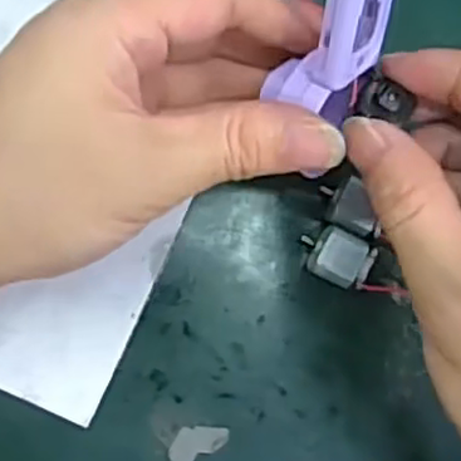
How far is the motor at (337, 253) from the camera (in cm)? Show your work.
Edges: (312, 244), (370, 272)
Real size ≈ 2.4 cm
Apparent size = √((370 - 312)² + (272 - 244)²) = 64 px
Focal length ≈ 820 px
Depth = focal length · real size / apparent size = 820 · 2.4 / 64 = 30.8 cm
